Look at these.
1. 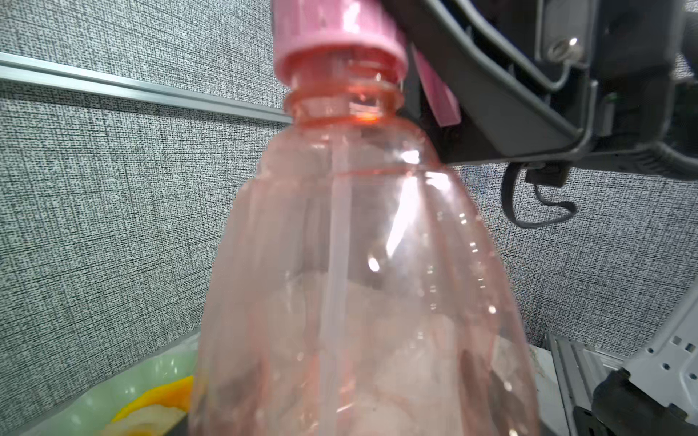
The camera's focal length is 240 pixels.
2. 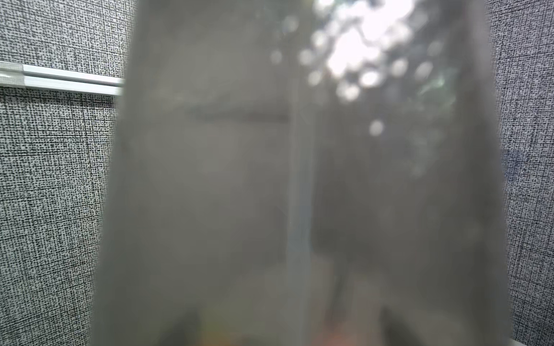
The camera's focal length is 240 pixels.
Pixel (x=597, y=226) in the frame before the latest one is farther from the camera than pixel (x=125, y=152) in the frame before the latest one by 94 mm.
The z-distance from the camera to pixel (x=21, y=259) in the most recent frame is 397 mm.
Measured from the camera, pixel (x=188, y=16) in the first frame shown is 456 mm away.
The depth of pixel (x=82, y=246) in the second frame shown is 445 mm.
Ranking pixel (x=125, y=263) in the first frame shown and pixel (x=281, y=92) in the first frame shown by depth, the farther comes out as pixel (x=281, y=92) in the first frame shown.
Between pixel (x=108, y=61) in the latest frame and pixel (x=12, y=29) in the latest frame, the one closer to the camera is pixel (x=12, y=29) in the latest frame.
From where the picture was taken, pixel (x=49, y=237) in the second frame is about 414 mm away.
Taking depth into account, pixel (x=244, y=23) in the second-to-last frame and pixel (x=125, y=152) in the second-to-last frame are 366 mm apart.
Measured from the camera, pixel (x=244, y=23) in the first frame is 548 mm away.
